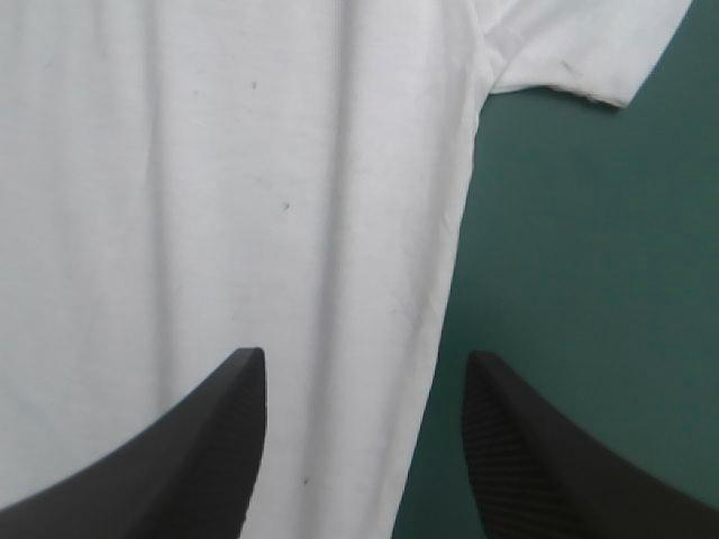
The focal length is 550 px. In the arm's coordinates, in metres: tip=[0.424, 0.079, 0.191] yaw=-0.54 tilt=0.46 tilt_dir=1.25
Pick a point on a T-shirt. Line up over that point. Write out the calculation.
T-shirt: at (203, 167)
Spot straight below the gripper: (386, 344)
Gap right in the image ≈ -0.080 m
Gap up in the image ≈ 0.073 m
Image right, in the arm's axes = (cos(yaw), sin(yaw)) = (cos(-0.54), sin(-0.54)) = (0.858, -0.514)
Image up, in the arm's axes = (-sin(yaw), cos(yaw)) = (0.514, 0.858)
Move = gap right × image right + gap up × image up = -0.080 × (0.858, -0.514) + 0.073 × (0.514, 0.858) = (-0.031, 0.104) m
Target = tip + move = (0.424, 0.079) + (-0.031, 0.104) = (0.393, 0.183) m
Length of the move = √((-0.031)² + 0.104²) = 0.109 m
Lined up before the move (within 0.02 m)? 0.109 ≥ 0.02, so no
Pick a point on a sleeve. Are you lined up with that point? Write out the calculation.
Sleeve: at (573, 57)
Spot straight below the gripper: (386, 344)
Gap right in the image ≈ 0.075 m
Gap up in the image ≈ 0.120 m
Image right, in the arm's axes = (cos(yaw), sin(yaw)) = (cos(-0.54), sin(-0.54)) = (0.858, -0.514)
Image up, in the arm's axes = (-sin(yaw), cos(yaw)) = (0.514, 0.858)
Move = gap right × image right + gap up × image up = 0.075 × (0.858, -0.514) + 0.120 × (0.514, 0.858) = (0.126, 0.064) m
Target = tip + move = (0.424, 0.079) + (0.126, 0.064) = (0.550, 0.143) m
Length of the move = √(0.126² + 0.064²) = 0.141 m
Lined up (within 0.02 m)? 0.141 ≥ 0.02, so no
